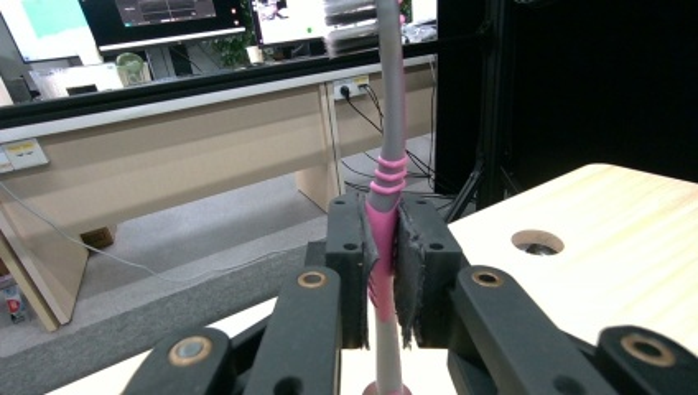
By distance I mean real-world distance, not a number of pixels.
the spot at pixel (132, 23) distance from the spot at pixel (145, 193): 2.3 feet
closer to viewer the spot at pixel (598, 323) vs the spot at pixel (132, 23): the spot at pixel (598, 323)
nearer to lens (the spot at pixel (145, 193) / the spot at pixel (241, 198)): the spot at pixel (145, 193)
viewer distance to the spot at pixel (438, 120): 4.4 feet
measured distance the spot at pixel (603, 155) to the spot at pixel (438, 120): 1.8 feet
